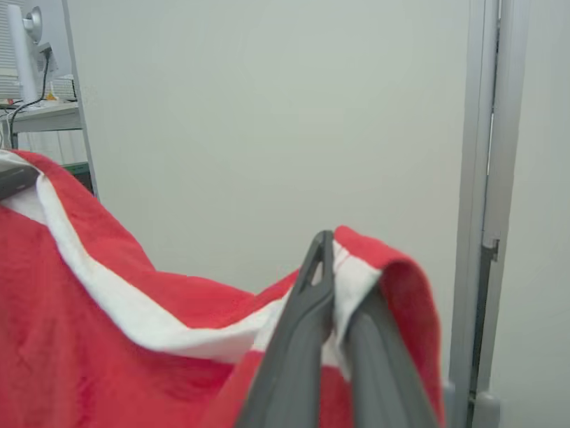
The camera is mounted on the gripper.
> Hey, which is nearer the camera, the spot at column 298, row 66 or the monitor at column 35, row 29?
spot at column 298, row 66
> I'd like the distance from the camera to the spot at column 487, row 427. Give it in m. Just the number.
0.507
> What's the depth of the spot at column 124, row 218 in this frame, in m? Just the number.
1.013
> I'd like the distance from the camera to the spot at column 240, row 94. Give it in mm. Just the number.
677
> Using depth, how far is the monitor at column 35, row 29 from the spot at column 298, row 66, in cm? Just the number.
128.5
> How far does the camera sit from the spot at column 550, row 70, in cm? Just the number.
37.3
